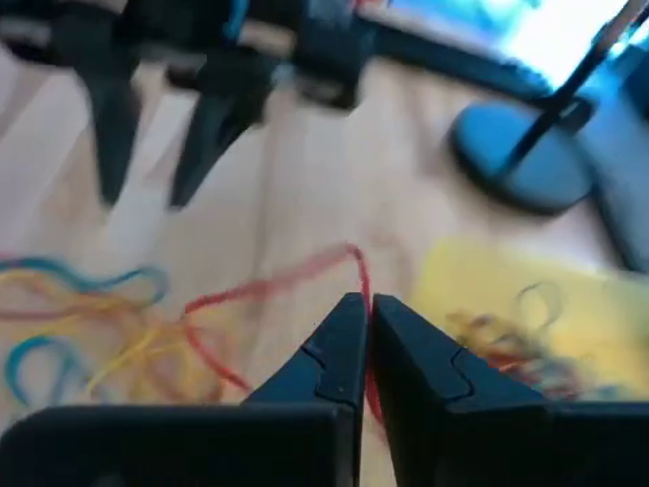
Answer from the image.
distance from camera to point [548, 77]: 605 mm.
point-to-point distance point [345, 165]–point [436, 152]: 114 mm.
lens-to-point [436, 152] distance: 454 mm.
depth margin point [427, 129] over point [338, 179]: 92 mm.
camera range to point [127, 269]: 276 mm.
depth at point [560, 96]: 402 mm.
